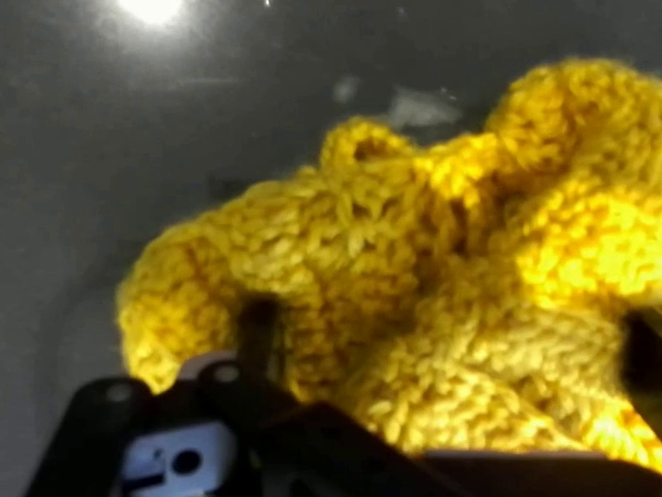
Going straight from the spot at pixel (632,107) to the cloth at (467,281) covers 5cm.
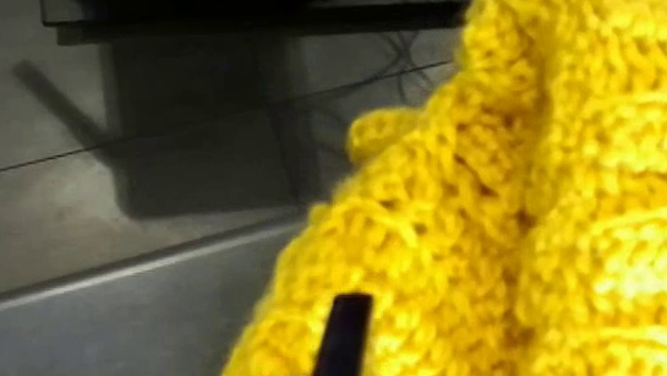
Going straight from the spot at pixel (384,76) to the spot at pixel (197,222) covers 29cm.
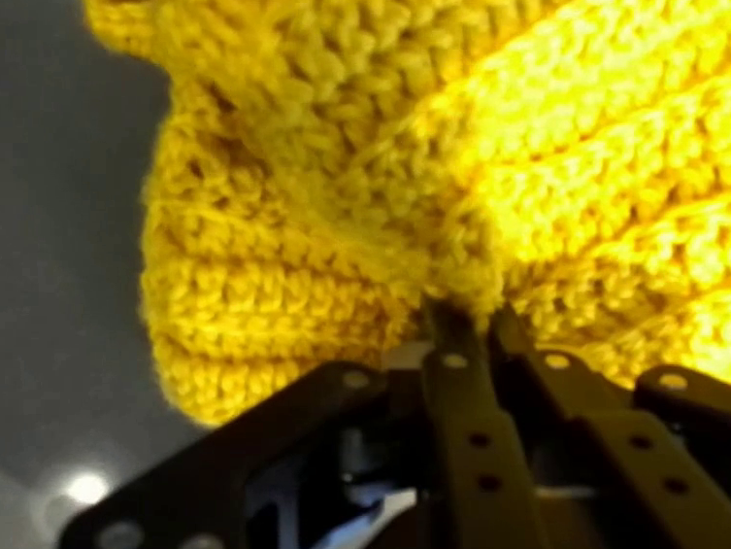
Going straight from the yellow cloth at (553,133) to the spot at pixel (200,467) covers 10cm.
